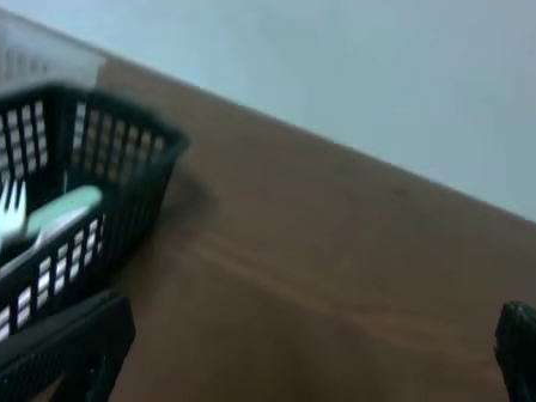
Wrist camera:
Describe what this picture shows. A dark slotted basket holding a fork and a pale green-handled item sits on a brown surface beside a pale wall, with dark gripper parts at the lower edges.
Could you estimate how far the black basket located at (113, 151) is from the fingertips of the gripper in cm? 29.9 cm
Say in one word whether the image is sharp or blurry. Blurry
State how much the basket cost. The photo doesn't show what the basket cost, so I can't tell.
